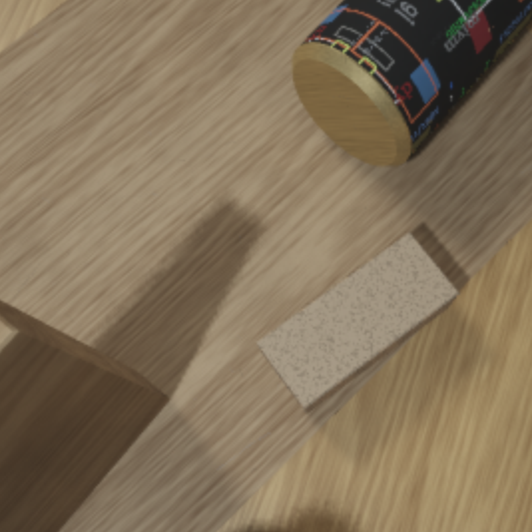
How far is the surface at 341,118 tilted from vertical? 0 degrees.
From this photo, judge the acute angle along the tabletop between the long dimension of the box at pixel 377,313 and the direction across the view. 35 degrees.
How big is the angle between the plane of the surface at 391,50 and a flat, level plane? 13 degrees.
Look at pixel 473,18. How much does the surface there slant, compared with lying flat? 40 degrees.
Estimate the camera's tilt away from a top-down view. 18 degrees.
